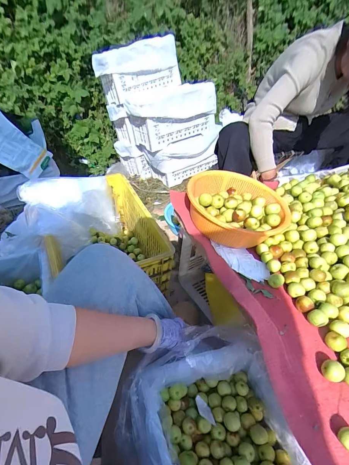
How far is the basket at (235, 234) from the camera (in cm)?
66.7
